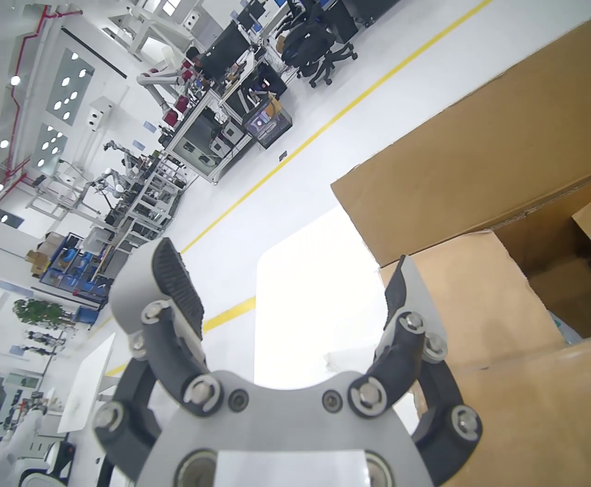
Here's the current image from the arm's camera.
Q: From the camera, how far is the box at (x=462, y=183)?
A: 0.22 meters.
Q: I'd like the distance from the camera to pixel (x=101, y=44).
A: 4.49 meters.
Q: Distance from pixel (x=91, y=230) to pixel (x=407, y=442)?
A: 5.84 meters.
Q: Seen from the camera, which is farther off, pixel (x=322, y=167) or pixel (x=193, y=299)?
A: Pixel (x=322, y=167).
Q: please estimate depth for pixel (x=100, y=260)
A: 4.37 meters.
Q: How far does the camera sit from pixel (x=141, y=160)?
A: 4.57 meters.
Q: I want to know how far the box at (x=462, y=183) is from pixel (x=100, y=260).
A: 5.81 meters.
